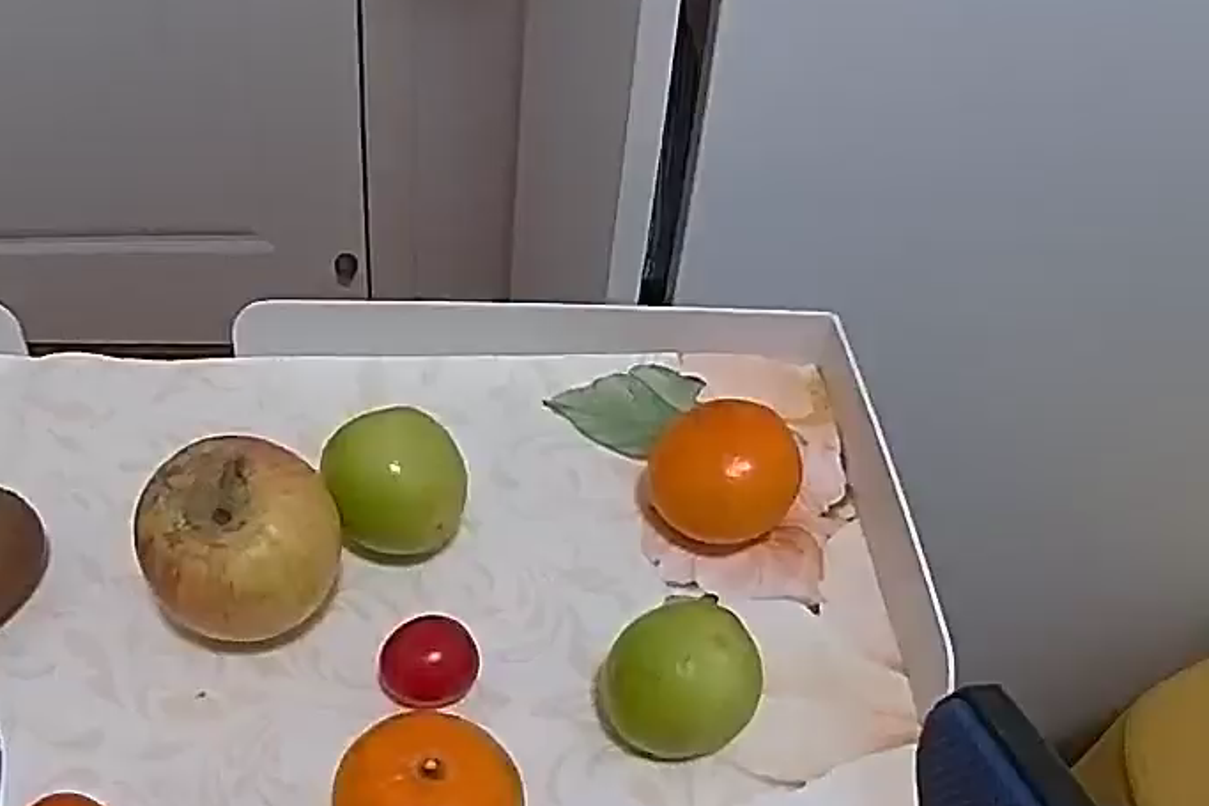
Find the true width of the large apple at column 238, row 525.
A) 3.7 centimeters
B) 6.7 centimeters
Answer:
B
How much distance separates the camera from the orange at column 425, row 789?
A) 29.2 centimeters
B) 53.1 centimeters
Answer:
A
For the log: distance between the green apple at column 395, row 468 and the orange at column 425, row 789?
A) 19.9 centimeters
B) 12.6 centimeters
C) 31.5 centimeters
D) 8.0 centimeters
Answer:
B
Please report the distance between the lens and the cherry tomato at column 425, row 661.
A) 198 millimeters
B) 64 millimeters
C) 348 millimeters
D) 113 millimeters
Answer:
C
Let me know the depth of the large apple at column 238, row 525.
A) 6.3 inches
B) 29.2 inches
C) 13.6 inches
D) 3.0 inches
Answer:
C
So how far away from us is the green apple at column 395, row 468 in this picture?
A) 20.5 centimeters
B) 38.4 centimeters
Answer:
B
